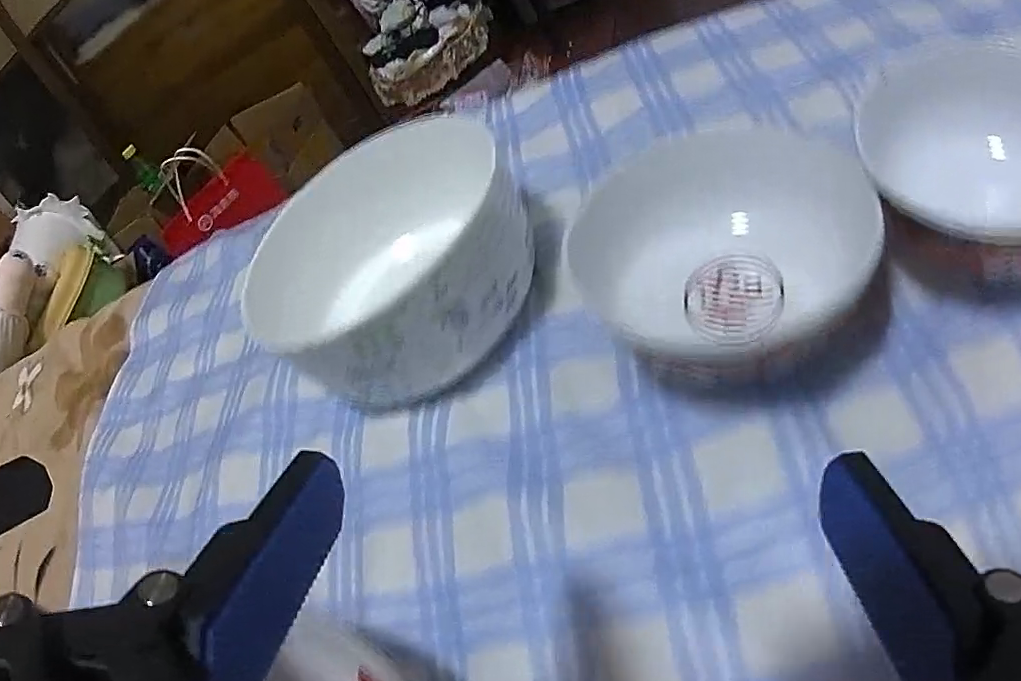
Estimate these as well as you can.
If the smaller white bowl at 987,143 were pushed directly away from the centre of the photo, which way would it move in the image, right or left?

right

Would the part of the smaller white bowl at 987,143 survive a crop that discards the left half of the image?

yes

